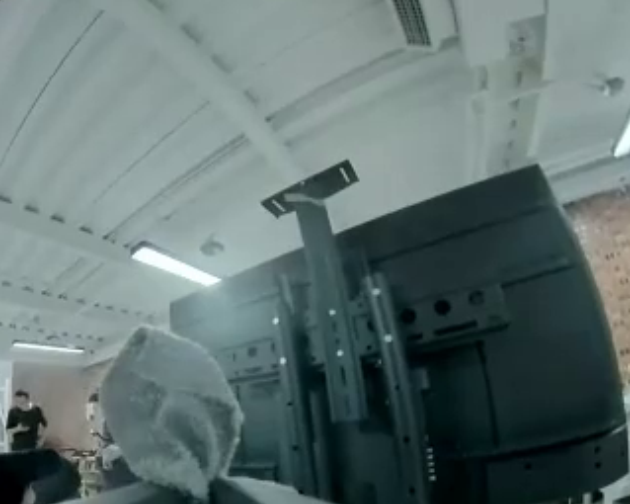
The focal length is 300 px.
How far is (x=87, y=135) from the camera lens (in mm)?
1505

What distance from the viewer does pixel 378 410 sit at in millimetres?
603

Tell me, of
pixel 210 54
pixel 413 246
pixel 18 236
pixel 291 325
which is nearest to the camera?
pixel 291 325

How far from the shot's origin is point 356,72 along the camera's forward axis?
181.8 centimetres

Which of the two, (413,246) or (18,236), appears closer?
(413,246)

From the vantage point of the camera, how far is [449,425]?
0.572 metres

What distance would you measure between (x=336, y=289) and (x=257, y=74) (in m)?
1.486

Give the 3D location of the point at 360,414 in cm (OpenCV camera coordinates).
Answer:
(10.8, 31.3, 56.3)

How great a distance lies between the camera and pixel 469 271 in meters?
0.692

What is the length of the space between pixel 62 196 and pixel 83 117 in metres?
0.770

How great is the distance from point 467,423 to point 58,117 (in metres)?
2.236

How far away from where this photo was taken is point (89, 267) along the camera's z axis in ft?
8.576

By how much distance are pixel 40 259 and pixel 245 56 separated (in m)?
2.685

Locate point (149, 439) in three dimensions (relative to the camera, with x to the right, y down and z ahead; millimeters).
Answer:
(-52, 61, 74)

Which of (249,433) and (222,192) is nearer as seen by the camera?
(249,433)

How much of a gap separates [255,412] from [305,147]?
6.280ft

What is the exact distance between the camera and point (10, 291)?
2341 millimetres

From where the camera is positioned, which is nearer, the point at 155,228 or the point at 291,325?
the point at 291,325

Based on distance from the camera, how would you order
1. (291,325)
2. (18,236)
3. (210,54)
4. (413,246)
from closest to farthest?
(291,325)
(413,246)
(210,54)
(18,236)

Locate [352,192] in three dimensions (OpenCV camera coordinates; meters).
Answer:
(0.330, -0.513, 2.784)

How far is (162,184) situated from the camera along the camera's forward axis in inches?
82.35

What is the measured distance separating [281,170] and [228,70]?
0.757 meters

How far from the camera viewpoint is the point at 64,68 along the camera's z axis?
1.135 meters
